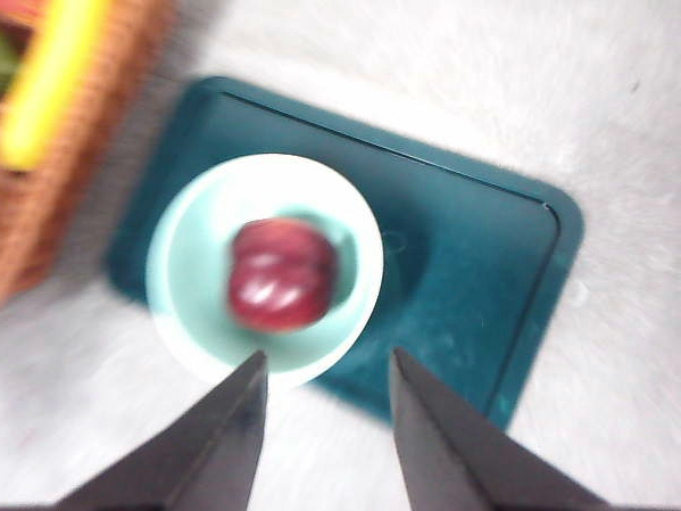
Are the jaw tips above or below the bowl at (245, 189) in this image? Below
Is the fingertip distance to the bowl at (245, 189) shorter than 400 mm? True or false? True
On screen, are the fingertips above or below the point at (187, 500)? Above
